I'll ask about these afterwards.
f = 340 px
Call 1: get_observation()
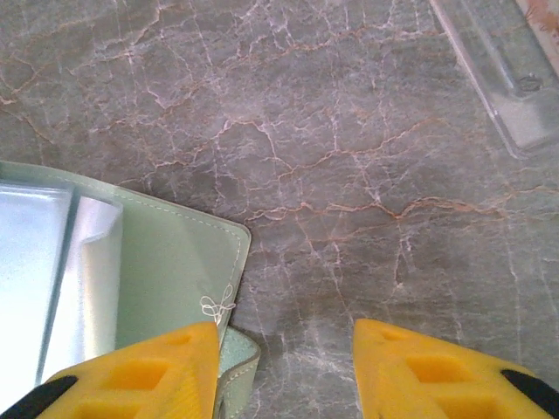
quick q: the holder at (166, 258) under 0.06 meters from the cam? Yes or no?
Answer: no
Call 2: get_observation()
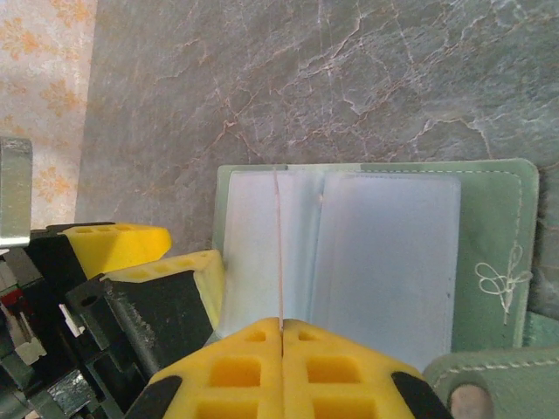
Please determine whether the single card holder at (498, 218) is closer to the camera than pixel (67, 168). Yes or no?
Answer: yes
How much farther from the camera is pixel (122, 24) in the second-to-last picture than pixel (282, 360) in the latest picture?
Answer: 0.081 meters
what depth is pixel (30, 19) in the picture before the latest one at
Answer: 0.168 meters
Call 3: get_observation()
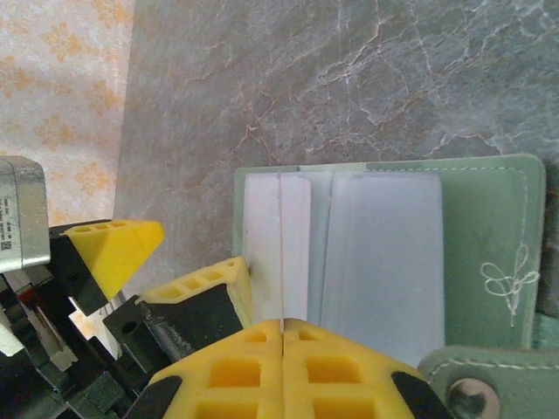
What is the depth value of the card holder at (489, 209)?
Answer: 0.101 meters
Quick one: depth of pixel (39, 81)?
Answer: 0.526 meters
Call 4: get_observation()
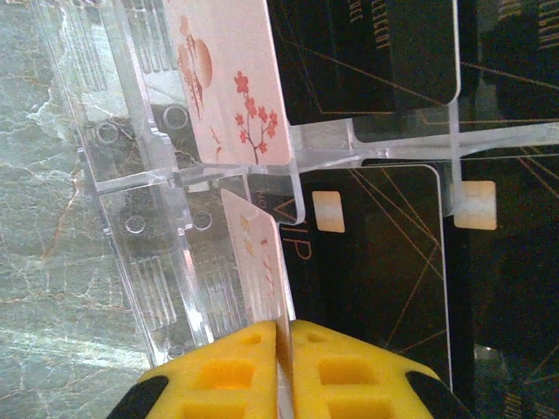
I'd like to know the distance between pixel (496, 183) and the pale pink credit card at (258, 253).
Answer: 0.059 meters
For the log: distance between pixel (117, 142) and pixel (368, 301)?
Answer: 0.108 meters
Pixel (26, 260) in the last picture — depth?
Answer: 0.128 meters
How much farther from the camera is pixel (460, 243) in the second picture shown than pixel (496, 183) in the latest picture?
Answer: 0.038 meters
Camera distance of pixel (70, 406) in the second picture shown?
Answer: 0.129 meters
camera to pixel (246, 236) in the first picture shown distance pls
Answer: 0.134 meters
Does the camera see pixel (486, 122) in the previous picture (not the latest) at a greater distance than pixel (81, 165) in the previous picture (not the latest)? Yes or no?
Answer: no
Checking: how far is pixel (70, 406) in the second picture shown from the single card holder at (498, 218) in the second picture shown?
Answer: 0.165 meters
